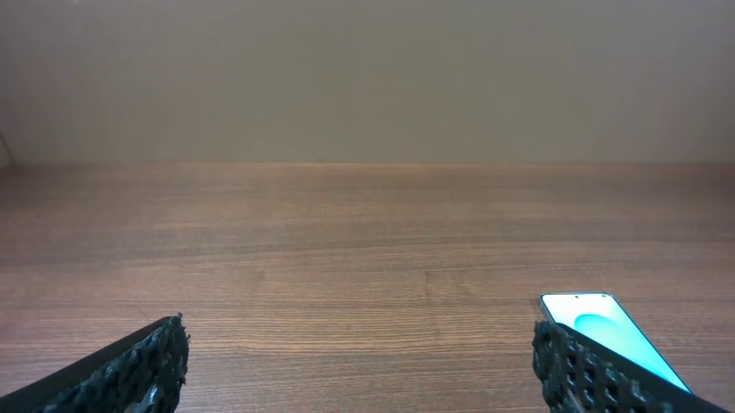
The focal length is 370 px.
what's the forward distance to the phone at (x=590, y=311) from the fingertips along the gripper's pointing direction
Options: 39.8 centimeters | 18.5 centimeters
18.5 centimeters
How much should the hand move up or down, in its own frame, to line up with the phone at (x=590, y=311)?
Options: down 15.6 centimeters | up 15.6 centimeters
down 15.6 centimeters
